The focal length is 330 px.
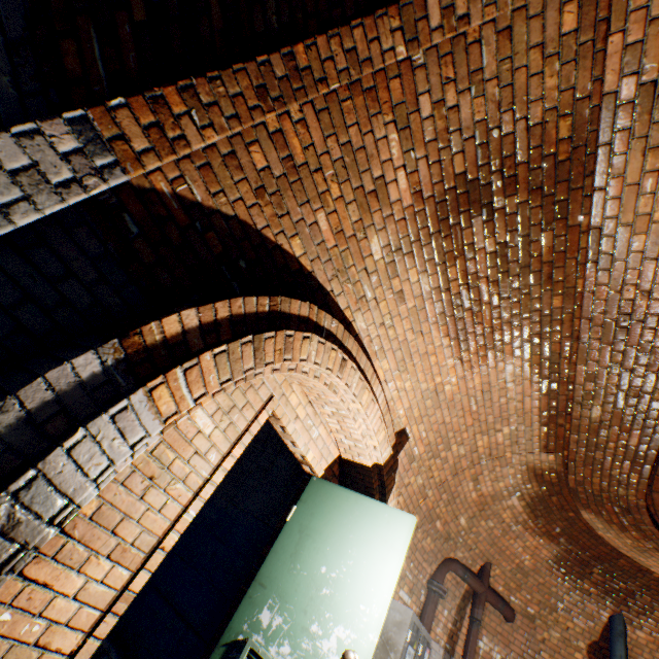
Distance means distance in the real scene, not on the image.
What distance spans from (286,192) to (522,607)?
26.4 feet

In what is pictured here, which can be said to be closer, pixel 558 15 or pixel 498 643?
pixel 558 15

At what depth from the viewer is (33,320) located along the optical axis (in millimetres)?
1366

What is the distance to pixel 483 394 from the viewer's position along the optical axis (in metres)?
4.12

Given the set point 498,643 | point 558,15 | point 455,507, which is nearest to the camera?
point 558,15

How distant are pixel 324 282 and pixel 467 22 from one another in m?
1.91

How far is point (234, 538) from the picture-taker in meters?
3.45

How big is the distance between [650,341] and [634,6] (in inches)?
100

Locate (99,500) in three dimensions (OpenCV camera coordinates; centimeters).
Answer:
(-121, 90, 174)

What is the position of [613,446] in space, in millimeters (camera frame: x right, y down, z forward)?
(3440, 1417, 3996)

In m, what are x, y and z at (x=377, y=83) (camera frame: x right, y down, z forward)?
(0.33, -1.68, 2.25)

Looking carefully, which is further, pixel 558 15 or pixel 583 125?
pixel 583 125

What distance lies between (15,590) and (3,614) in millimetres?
91

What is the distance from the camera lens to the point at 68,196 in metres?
1.26

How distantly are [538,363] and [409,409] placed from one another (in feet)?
5.11

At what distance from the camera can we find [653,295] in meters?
2.76

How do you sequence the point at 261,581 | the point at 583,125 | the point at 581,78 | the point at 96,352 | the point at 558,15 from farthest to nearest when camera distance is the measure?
the point at 261,581 > the point at 583,125 > the point at 581,78 > the point at 558,15 > the point at 96,352

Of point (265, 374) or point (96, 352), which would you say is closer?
point (96, 352)

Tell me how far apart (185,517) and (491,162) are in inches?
134

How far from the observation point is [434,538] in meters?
5.26

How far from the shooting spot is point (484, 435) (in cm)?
458

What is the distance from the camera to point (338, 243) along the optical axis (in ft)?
8.60

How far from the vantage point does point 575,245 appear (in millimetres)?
2887
